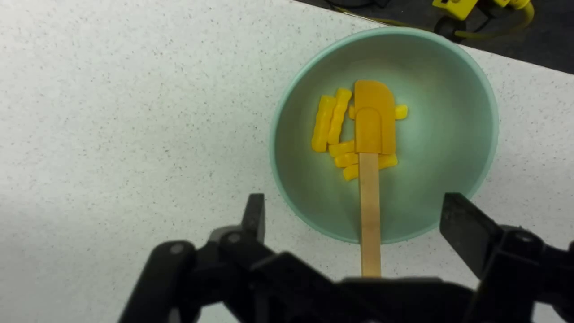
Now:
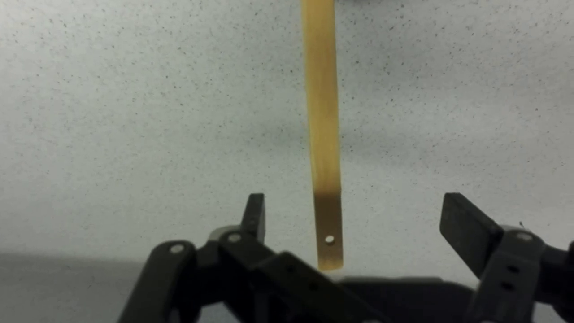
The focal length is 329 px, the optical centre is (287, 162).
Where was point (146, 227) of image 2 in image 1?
out of view
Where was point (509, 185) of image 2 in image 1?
out of view
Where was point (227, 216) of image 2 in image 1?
out of view
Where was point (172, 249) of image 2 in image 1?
on the gripper
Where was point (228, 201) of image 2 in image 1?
out of view
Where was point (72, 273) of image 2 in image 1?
out of view
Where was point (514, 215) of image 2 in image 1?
out of view
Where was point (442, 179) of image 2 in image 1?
out of view
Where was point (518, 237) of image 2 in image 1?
on the gripper
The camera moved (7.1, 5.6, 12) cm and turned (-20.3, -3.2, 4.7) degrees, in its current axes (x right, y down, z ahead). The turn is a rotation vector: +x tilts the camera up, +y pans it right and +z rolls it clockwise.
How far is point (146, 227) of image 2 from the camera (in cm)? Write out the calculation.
Same point in image 1: out of view, so can't triangulate
Depth ≈ 41.7 cm
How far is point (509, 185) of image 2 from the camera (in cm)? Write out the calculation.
Same point in image 1: out of view, so can't triangulate
Depth ≈ 37.3 cm
